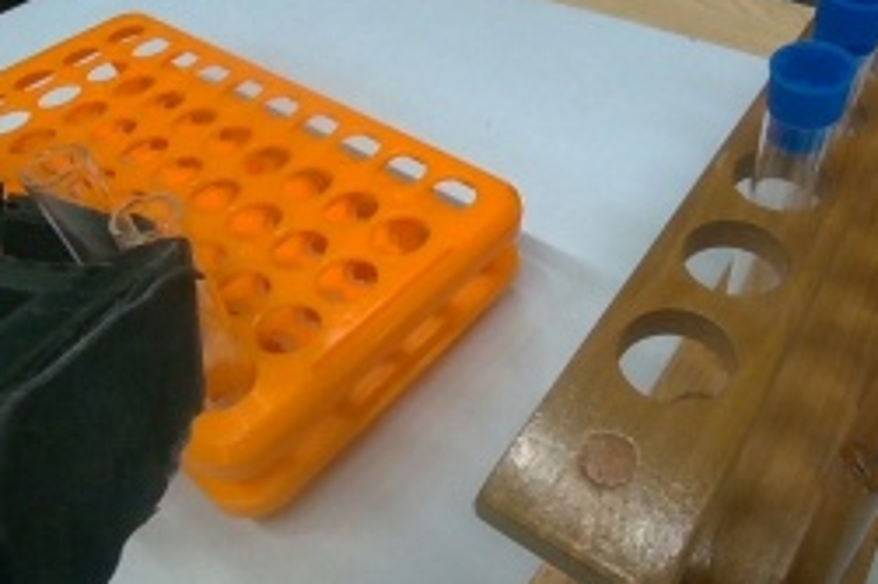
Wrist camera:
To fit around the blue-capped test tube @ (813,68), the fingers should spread 1.3 centimetres.
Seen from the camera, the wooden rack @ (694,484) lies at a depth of 12.7 centimetres.
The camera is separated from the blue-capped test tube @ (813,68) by 15.2 centimetres.
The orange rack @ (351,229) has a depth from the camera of 23.5 centimetres.
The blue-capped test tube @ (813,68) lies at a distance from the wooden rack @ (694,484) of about 8.5 centimetres.
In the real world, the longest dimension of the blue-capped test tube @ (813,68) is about 3.7 centimetres.
